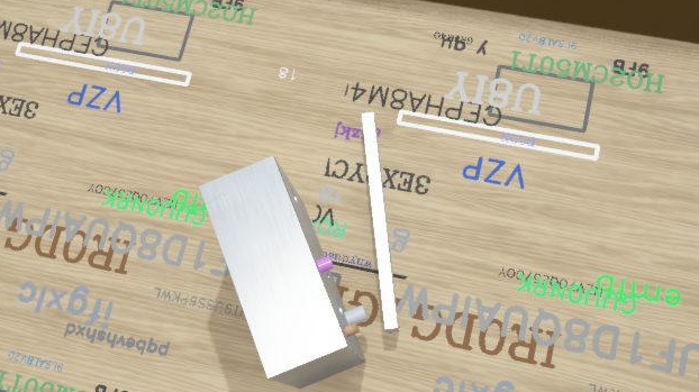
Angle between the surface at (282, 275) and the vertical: 90°
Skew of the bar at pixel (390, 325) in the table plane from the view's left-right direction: 84°
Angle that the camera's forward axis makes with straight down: 19°
